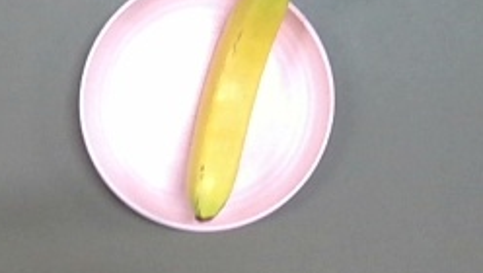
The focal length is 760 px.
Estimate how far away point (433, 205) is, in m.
0.62
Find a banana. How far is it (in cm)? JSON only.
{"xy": [238, 92], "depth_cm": 55.6}
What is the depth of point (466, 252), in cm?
62.6
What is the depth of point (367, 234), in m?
0.62
